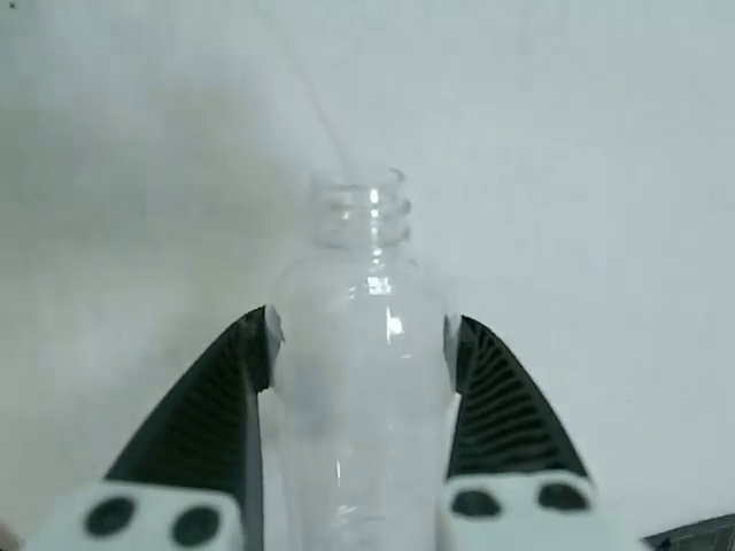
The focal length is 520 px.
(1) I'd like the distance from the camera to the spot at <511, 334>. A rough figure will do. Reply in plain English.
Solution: The z-distance from the camera to the spot at <511, 334> is 19 centimetres.
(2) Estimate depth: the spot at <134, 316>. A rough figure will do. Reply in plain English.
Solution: The distance from the camera to the spot at <134, 316> comes out to 15 centimetres.
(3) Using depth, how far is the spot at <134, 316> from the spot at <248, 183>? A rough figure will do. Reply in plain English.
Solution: The Euclidean distance from the spot at <134, 316> to the spot at <248, 183> measures 5 centimetres.
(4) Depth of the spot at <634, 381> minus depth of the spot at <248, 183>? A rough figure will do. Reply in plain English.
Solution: Taking the spot at <248, 183> as the reference, the spot at <634, 381> is farther away by 6 centimetres.
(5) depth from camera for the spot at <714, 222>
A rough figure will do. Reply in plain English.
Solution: The depth of the spot at <714, 222> is 19 centimetres.
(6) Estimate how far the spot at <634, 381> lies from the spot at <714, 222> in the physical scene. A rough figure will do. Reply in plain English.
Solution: In the real scene, the spot at <714, 222> and the spot at <634, 381> are separated by 7 centimetres, point to point.
